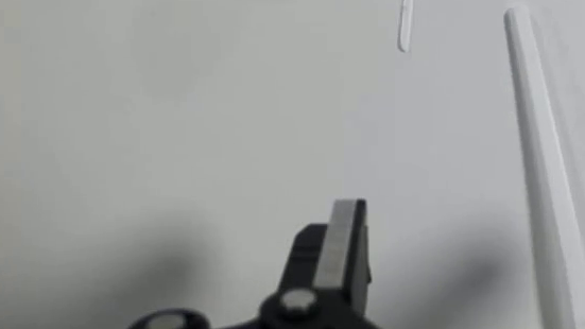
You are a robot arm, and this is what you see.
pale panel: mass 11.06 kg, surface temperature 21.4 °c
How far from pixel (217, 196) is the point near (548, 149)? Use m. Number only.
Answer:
0.100
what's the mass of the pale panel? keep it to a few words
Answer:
11.06 kg
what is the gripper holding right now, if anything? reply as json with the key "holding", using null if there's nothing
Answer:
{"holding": null}
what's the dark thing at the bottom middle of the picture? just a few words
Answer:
part of the robot's gripper
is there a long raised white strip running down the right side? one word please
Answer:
yes
